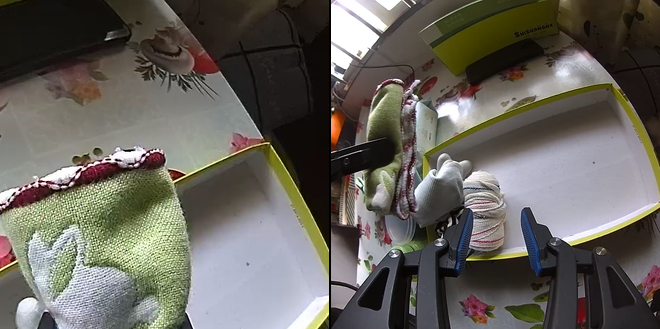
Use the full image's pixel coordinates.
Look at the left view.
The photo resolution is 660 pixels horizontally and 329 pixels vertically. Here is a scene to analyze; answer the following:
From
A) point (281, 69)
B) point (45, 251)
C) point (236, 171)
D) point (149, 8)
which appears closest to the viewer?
point (45, 251)

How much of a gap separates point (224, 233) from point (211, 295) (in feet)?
0.174

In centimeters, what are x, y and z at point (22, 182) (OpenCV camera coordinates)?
(-9.6, 1.1, 24.7)

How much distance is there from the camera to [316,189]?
1.025 m

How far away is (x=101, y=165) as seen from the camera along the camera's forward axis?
0.102 metres

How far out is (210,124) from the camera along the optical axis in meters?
0.355

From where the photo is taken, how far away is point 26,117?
0.271 m

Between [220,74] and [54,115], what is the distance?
18.4cm

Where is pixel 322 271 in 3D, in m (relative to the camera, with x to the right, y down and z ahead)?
(0.147, 0.091, 0.318)

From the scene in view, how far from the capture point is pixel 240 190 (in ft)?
1.086

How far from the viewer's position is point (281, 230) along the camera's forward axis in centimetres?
33.4

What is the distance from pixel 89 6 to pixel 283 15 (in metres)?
0.551

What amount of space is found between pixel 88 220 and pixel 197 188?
21.6 cm

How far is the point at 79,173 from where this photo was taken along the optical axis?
100 mm

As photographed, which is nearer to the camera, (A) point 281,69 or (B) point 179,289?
(B) point 179,289

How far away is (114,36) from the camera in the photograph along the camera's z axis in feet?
1.109

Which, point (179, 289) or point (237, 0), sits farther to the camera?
point (237, 0)
